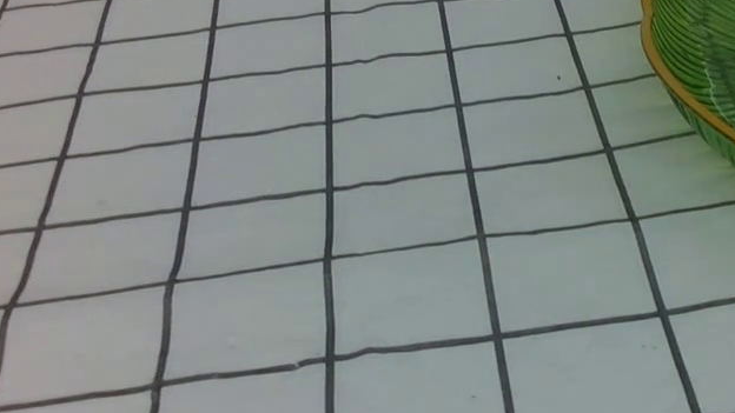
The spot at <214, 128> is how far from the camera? Estimated at 0.396 meters.
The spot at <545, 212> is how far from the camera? Estimated at 0.334 meters.
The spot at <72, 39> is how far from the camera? Estimated at 0.460 meters.
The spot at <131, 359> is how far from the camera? Estimated at 0.312 meters.
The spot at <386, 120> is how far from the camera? Estimated at 0.385 meters.
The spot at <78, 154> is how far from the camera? Estimated at 0.396 meters.
